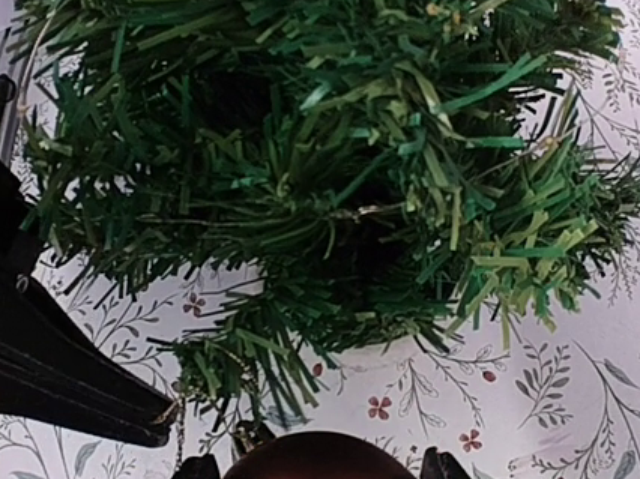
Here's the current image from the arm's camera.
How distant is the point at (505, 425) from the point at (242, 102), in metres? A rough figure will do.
My estimate is 0.23 metres.
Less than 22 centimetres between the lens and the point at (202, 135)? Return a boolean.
True
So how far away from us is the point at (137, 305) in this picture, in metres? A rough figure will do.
The point at (137, 305) sits about 0.33 metres away.
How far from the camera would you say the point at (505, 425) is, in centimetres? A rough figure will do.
Depth: 26 centimetres.
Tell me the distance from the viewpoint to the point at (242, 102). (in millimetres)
Approximately 115 millimetres.
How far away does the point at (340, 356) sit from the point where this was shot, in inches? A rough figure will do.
It's about 12 inches away.
